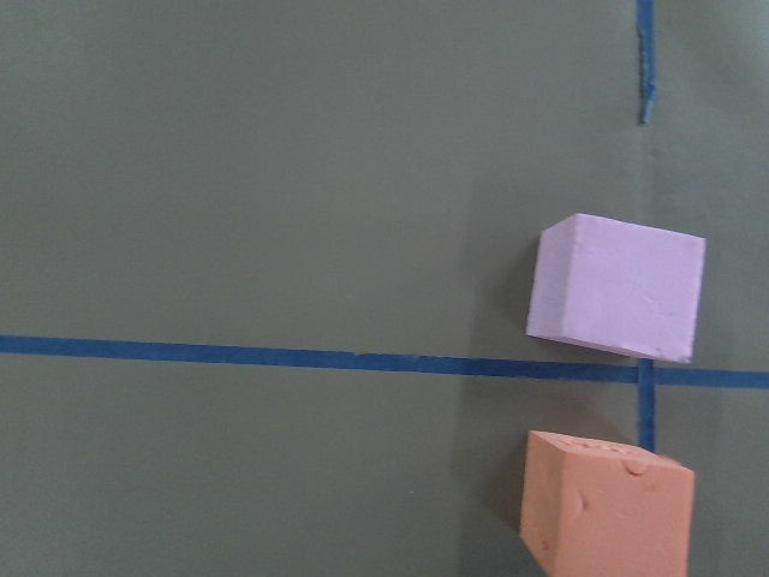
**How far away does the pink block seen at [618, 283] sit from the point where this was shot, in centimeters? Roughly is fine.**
26 cm

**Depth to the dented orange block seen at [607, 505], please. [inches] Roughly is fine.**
10 in

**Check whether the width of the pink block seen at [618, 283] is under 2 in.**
no

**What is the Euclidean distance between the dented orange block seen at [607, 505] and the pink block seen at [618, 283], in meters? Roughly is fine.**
0.10 m

